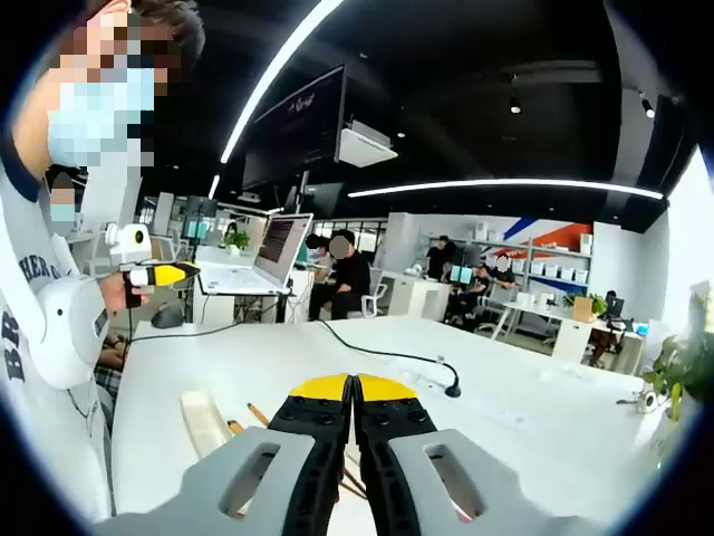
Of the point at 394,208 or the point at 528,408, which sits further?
the point at 394,208

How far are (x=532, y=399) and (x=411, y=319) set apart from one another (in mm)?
723

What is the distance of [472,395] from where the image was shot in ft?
1.370

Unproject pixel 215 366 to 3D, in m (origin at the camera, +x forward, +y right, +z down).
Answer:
(0.376, -0.269, 0.194)

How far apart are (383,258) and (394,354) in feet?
16.039

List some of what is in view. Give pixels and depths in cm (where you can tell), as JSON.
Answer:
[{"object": "laptop", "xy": [268, 259], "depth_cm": 82.6}, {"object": "white table", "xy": [335, 357], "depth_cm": 55.4}, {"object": "black cable", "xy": [379, 352]}]

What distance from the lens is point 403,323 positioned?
3.232 ft

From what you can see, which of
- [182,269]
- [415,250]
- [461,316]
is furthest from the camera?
[415,250]

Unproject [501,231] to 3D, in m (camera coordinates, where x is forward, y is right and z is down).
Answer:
(4.489, 3.315, -0.806)

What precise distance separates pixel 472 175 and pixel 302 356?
4462mm

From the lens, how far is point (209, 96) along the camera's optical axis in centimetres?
216.9

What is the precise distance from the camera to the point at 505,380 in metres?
0.488

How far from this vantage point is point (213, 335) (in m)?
0.509

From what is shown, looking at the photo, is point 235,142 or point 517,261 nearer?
point 235,142

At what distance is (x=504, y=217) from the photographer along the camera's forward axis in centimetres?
449.2

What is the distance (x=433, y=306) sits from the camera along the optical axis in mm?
3822

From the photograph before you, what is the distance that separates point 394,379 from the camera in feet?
1.586

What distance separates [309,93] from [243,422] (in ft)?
2.971
